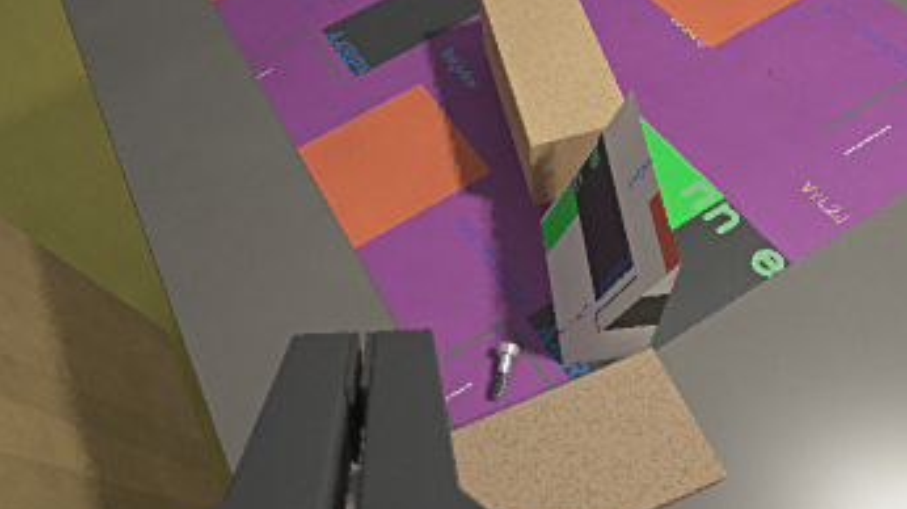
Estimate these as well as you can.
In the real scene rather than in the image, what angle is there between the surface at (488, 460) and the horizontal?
around 0°
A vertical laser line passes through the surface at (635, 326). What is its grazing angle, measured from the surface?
around 0°
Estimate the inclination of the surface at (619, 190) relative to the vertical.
around 23°
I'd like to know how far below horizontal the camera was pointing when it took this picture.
around 60°
